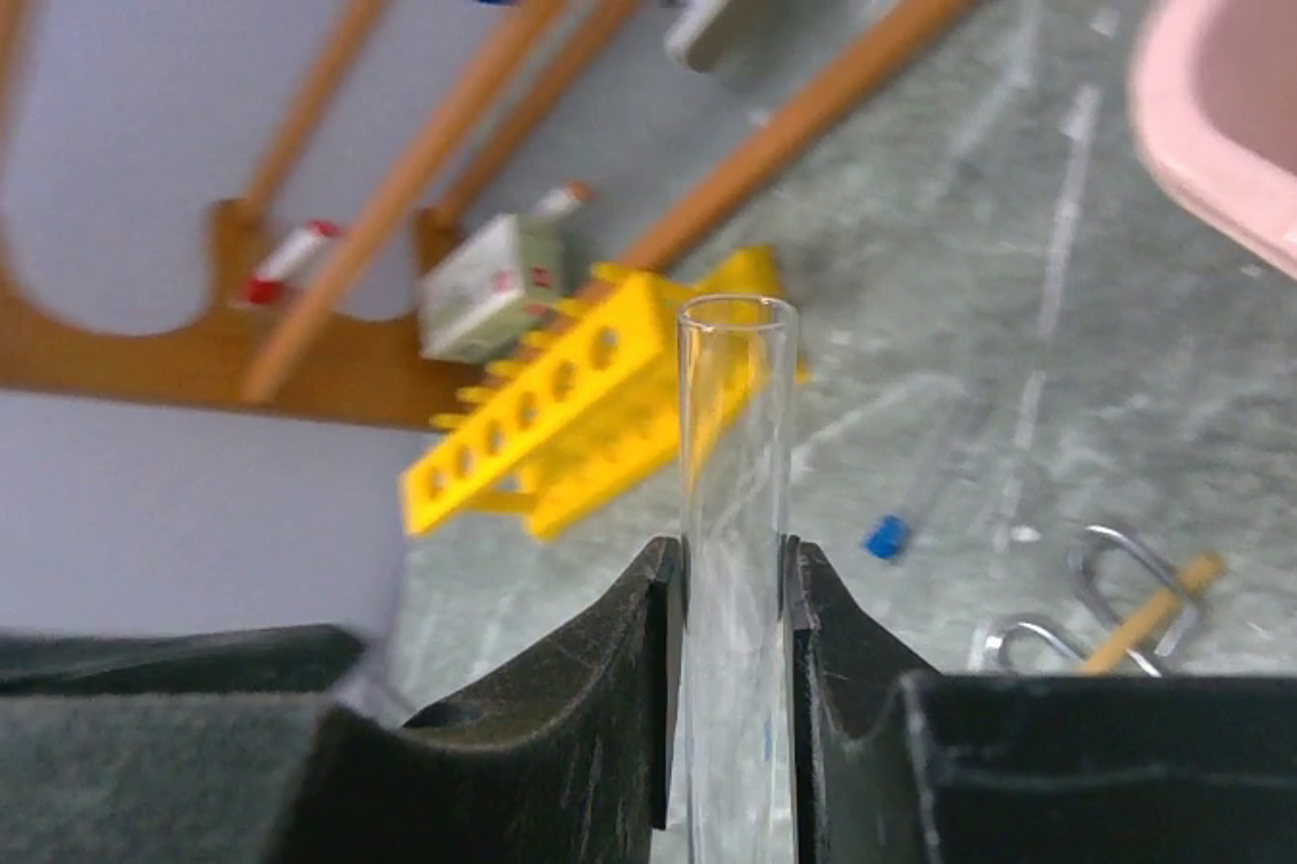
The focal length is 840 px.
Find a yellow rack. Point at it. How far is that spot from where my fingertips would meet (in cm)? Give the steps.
Where the fingertips would meet: at (738, 563), depth ≈ 14.9 cm
Yellow rack: at (566, 433), depth ≈ 39.9 cm
Ahead = object depth − fingertip depth = 39.9 − 14.9 = 25.0 cm
Right of the fingertips ≈ -9.2 cm
Down from the fingertips ≈ -3.0 cm
Straight-line distance = √(ahead² + right² + down²) = √(25.0² + (-9.2)² + (-3.0)²) = 26.8 cm
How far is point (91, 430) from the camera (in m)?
0.528
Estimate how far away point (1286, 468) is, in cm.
27.0
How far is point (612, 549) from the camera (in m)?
0.499
